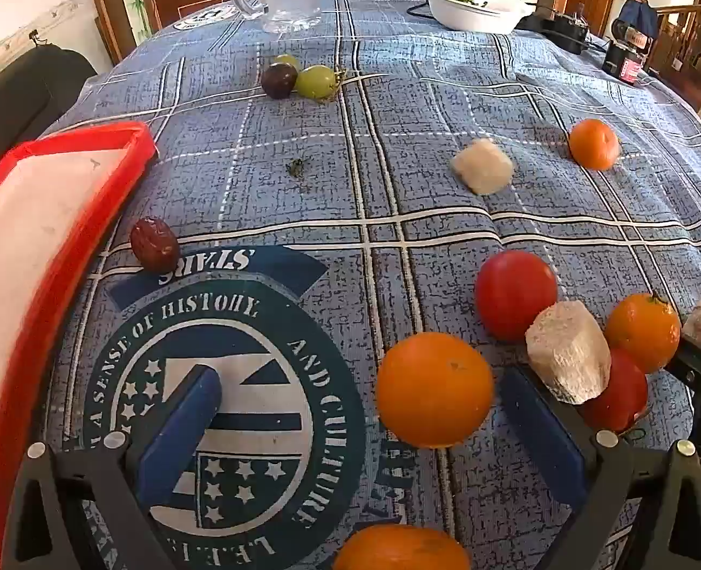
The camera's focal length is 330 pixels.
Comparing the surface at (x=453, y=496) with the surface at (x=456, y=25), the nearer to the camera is the surface at (x=453, y=496).
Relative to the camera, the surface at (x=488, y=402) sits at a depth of 8.6 centimetres.
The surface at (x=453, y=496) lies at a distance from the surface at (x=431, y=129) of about 19.3 centimetres.
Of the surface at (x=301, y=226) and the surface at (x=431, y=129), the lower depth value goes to the surface at (x=301, y=226).
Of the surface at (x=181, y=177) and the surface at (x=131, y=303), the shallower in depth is the surface at (x=131, y=303).
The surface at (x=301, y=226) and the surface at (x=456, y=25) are 35.6 centimetres apart.
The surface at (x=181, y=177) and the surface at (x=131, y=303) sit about 8.2 centimetres from each other.
